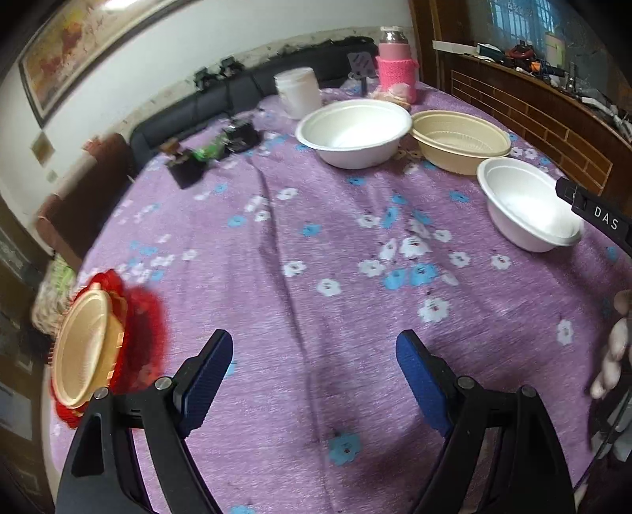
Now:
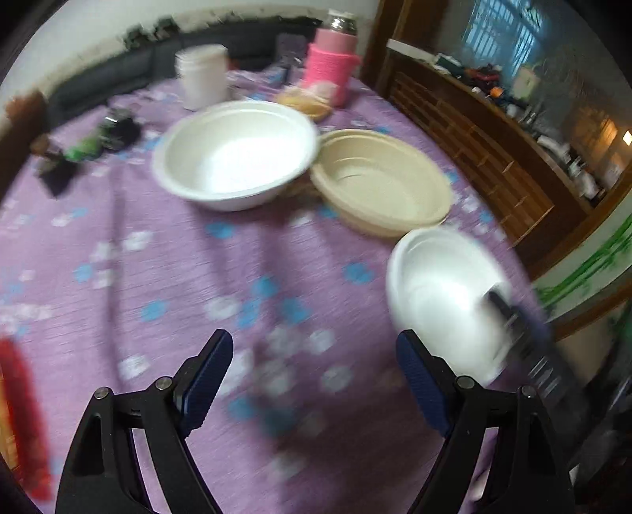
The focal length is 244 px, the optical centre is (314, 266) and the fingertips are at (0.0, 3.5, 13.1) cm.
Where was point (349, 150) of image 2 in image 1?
[433, 126]
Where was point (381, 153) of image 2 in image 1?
[456, 125]
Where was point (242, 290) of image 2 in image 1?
[380, 208]
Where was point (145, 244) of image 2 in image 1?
[293, 195]
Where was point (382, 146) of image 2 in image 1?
[456, 120]
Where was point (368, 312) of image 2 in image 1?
[471, 219]
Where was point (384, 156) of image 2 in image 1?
[459, 127]
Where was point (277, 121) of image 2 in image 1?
[378, 110]
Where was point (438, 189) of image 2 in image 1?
[502, 139]
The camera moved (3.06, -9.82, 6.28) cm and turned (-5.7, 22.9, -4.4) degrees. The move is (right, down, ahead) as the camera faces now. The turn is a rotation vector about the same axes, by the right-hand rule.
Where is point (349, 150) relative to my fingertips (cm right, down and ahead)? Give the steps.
Match in image 1: (433, 126)
Lens distortion: too large to triangulate
Depth ≈ 25.1 cm
Right of the camera ≈ 3.9 cm
Down from the camera ≈ -13.0 cm
Offset = (right, down, depth) − fingertips = (3.9, -13.0, 25.1) − (0.0, 3.5, 13.1) = (3.9, -16.5, 12.0) cm
Is that point where the fingertips would close? no
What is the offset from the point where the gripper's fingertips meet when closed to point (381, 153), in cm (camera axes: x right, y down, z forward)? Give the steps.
Match in image 1: (456, 125)
Lens distortion: too large to triangulate
Depth ≈ 25.7 cm
Right of the camera ≈ 7.9 cm
Down from the camera ≈ -13.3 cm
Offset = (right, down, depth) − fingertips = (7.9, -13.3, 25.7) − (0.0, 3.5, 13.1) = (7.9, -16.8, 12.6) cm
Is that point where the fingertips would close? no
